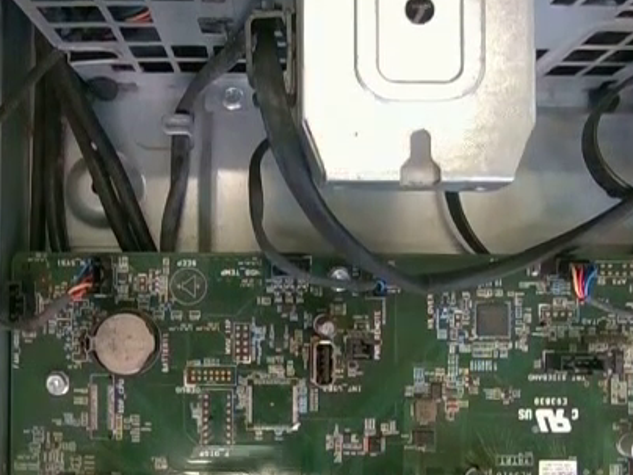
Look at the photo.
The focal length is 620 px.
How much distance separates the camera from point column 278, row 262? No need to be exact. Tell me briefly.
I'd say 20 cm.
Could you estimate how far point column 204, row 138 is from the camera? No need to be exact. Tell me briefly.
About 22 cm from the camera.
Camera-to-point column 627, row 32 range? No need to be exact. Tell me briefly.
Close to 19 cm.
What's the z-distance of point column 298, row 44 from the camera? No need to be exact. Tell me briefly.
Looks like 13 cm.
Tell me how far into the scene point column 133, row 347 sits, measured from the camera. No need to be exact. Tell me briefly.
Roughly 20 cm.
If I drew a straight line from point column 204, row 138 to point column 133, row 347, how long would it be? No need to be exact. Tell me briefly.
Roughly 8 cm.
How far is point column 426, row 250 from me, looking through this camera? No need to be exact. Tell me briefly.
23 cm from the camera.
